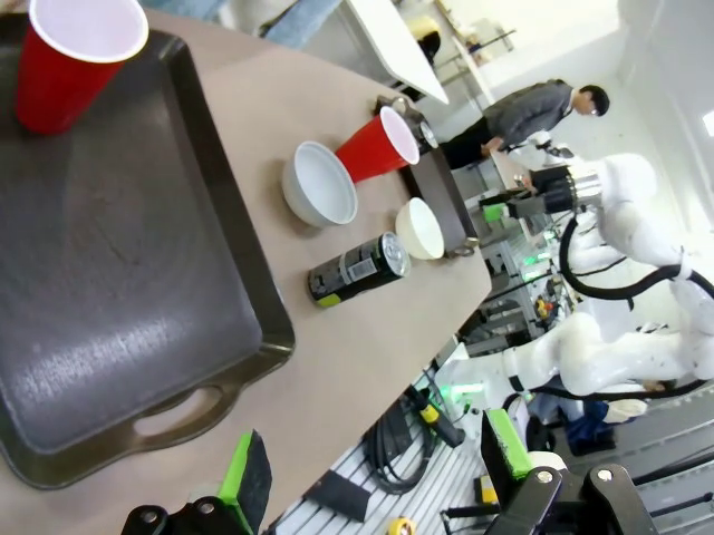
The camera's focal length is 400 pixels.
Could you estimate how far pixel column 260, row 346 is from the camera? around 40.3 centimeters
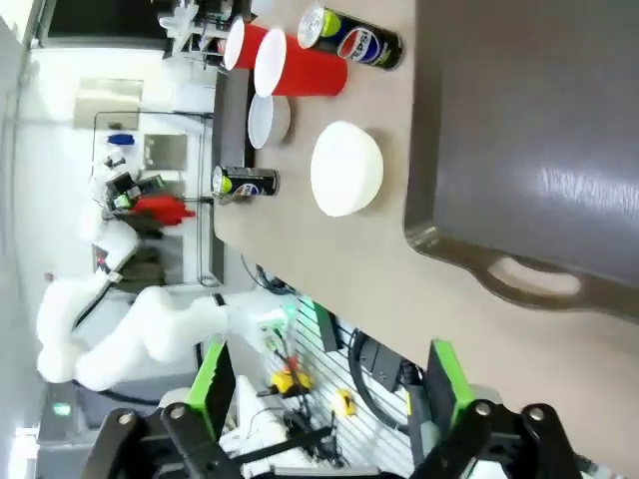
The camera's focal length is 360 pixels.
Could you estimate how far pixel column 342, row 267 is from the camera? around 50.4 centimeters
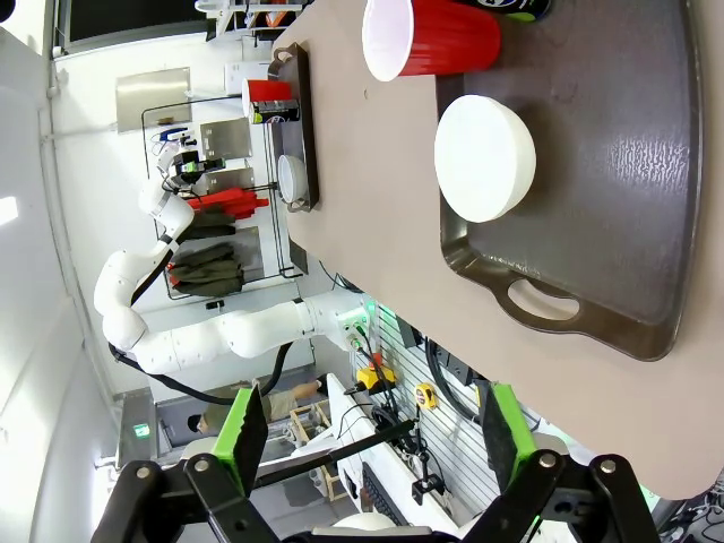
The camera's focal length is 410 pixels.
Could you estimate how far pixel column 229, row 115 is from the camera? around 368.0 centimeters
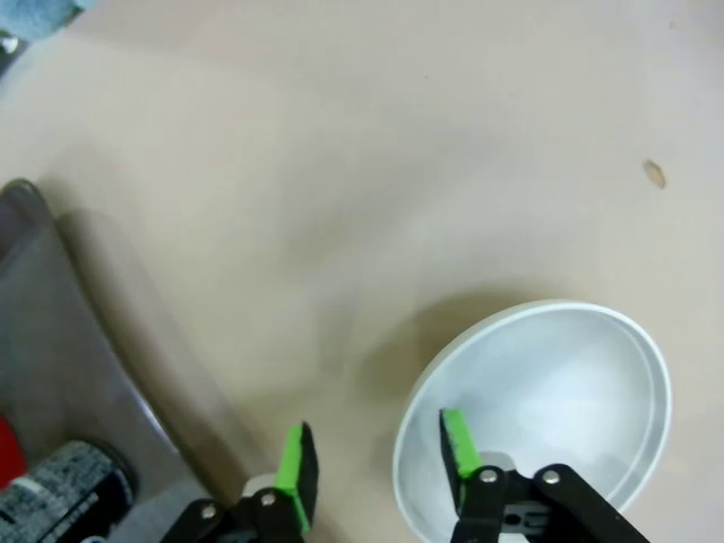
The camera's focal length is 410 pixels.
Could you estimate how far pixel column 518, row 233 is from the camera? around 16.5 centimeters
